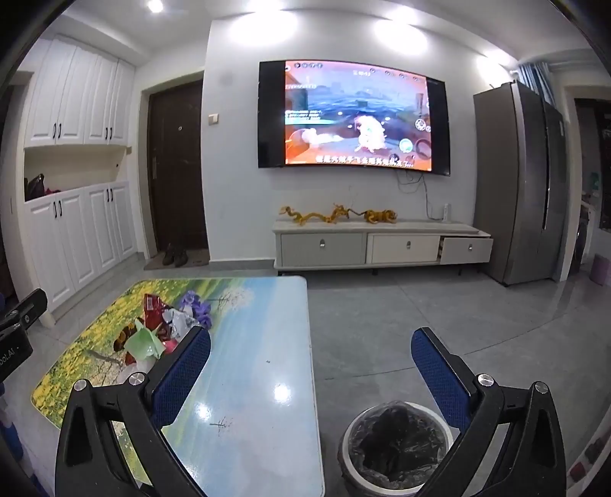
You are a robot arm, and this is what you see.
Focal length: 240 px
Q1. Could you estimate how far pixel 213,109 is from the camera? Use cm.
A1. 142.3 cm, roughly.

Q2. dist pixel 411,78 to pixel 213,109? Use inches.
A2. Looks like 61.1 in.

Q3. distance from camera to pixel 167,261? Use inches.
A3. Its depth is about 79.7 in.

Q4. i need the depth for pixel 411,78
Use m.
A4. I'd estimate 1.294 m.

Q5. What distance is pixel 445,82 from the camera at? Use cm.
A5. Maybe 133.1 cm.

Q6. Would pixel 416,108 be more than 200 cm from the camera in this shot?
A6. No

